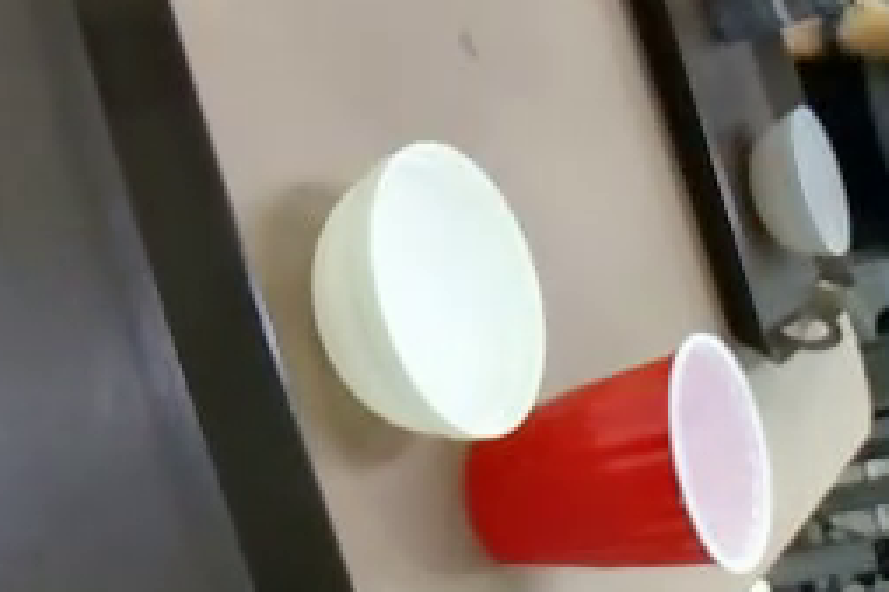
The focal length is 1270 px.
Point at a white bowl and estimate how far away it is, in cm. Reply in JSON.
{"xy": [425, 281], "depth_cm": 46.4}
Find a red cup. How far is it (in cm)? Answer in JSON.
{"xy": [645, 467], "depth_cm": 47.7}
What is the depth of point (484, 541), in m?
0.536
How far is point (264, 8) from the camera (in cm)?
47.4
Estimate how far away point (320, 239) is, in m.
0.451
